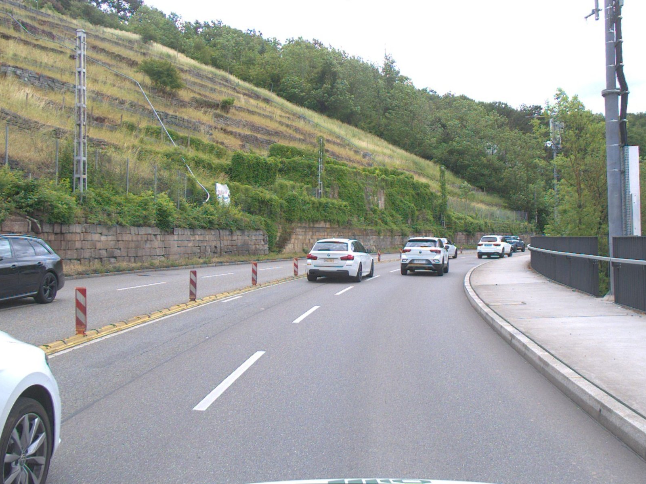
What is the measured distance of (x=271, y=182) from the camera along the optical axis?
4823 centimetres

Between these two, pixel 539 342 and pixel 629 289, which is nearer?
pixel 539 342

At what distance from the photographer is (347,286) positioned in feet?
68.2

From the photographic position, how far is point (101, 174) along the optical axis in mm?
26813

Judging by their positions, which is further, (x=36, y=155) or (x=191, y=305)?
(x=36, y=155)

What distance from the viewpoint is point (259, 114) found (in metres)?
70.4

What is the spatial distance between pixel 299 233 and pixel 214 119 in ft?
58.4

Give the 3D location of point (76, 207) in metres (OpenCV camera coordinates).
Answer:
(-8.29, -1.09, 22.25)

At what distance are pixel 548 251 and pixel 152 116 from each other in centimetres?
3383

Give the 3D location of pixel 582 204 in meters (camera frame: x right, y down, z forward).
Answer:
(10.73, -1.48, 26.56)

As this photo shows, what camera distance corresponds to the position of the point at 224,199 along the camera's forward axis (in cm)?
3659

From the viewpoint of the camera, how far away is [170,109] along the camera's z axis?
51386 mm

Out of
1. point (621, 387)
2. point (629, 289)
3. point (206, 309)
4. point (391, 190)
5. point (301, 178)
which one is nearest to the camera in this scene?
point (621, 387)

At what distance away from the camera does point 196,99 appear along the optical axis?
57.4 metres

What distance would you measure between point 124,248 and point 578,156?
18.3m

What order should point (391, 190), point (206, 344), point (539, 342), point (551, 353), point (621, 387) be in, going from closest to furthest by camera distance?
point (621, 387)
point (551, 353)
point (539, 342)
point (206, 344)
point (391, 190)

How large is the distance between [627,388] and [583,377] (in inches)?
19.8

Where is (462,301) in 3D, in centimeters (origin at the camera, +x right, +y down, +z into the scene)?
(351, 143, 1627)

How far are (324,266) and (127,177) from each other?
11.6 m

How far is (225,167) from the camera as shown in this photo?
4468 cm

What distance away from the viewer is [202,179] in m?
39.7

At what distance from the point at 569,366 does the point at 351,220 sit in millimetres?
48036

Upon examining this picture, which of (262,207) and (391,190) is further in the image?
(391,190)
